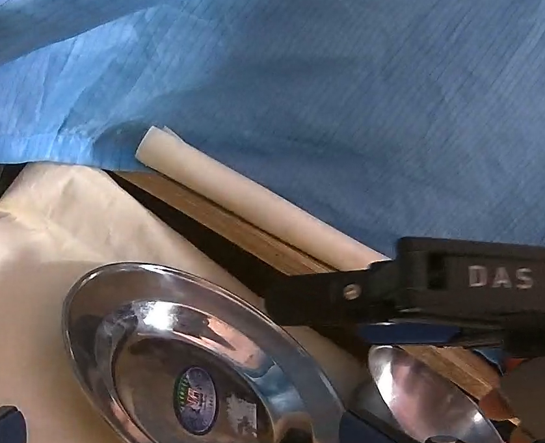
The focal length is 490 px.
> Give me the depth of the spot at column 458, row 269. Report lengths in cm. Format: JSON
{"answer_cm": 13.3}
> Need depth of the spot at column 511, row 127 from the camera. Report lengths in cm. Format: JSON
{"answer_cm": 31.9}
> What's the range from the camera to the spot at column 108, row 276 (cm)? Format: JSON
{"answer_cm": 22.8}
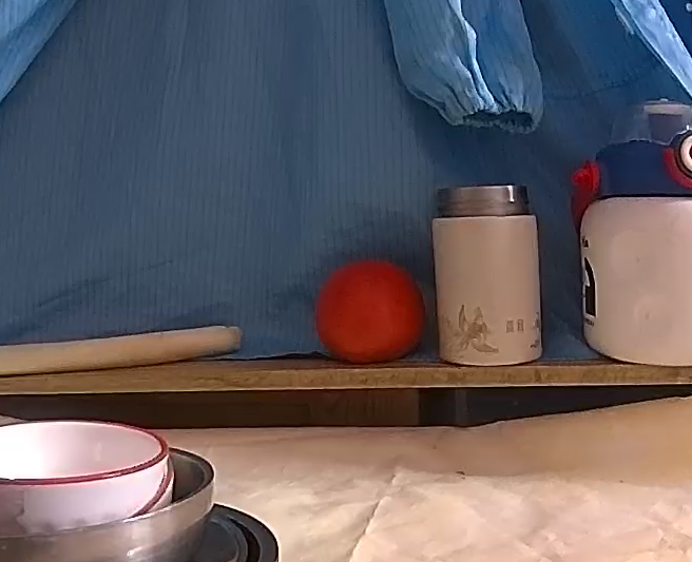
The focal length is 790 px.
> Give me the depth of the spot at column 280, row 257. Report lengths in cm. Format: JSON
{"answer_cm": 55.7}
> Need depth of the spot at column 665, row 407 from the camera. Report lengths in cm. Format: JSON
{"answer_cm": 44.3}
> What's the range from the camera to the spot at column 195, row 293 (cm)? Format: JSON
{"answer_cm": 57.4}
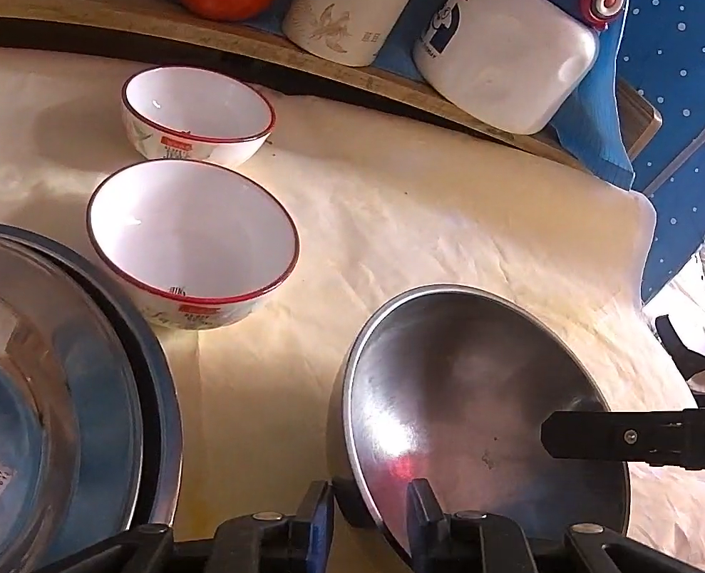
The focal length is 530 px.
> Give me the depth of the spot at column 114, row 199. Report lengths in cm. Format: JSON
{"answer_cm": 20.6}
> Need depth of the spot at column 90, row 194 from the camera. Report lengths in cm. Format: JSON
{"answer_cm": 23.7}
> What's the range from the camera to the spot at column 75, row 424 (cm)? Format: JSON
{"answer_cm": 14.8}
